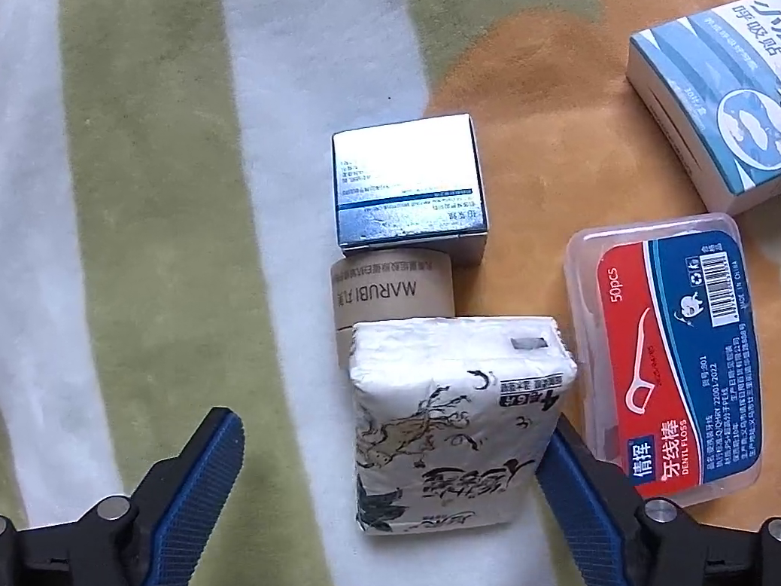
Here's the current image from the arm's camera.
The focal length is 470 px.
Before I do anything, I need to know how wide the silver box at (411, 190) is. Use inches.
1.5 inches
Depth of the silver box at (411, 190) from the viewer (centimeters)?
11.8 centimeters
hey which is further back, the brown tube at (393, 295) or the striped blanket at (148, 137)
the striped blanket
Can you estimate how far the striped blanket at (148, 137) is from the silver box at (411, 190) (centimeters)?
10.9 centimeters
